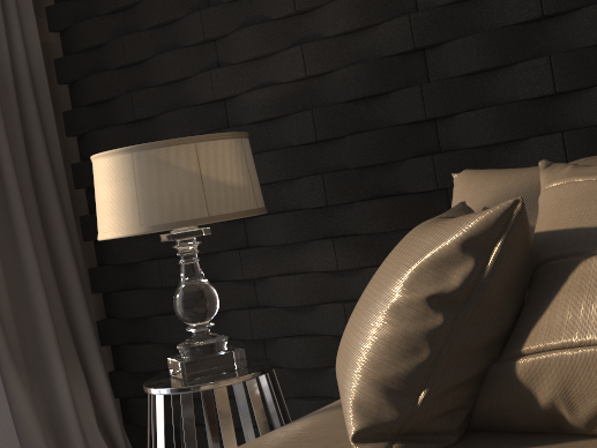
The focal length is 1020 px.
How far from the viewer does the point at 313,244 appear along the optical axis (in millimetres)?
3159

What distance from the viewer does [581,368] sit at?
1.47m

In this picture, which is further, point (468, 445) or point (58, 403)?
point (58, 403)

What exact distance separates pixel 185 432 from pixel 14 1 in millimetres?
1967

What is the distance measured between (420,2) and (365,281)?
2.76 feet

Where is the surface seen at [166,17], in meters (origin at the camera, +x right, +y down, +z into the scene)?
(-0.44, -0.70, 3.43)

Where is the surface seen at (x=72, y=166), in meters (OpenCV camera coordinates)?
(-0.85, -0.22, 3.85)

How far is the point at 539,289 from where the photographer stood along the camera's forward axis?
1585mm

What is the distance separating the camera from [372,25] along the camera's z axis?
2.93 metres

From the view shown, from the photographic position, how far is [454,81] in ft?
9.05

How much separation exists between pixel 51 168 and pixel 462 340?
8.42 ft

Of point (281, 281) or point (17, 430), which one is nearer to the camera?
point (281, 281)

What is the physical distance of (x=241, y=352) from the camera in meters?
2.78

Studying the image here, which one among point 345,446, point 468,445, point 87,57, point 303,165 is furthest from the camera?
point 87,57

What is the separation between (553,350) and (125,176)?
1.42 meters

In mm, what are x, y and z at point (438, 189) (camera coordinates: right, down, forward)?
(397, -97, 2869)

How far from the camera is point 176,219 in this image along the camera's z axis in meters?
2.59

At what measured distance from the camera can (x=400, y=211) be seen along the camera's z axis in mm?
2919

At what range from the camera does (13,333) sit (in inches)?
141

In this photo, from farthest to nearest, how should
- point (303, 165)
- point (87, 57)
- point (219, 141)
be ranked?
point (87, 57) → point (303, 165) → point (219, 141)

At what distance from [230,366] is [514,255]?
135 centimetres

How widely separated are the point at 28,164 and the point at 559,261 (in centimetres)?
262

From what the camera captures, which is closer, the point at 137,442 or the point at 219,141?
the point at 219,141
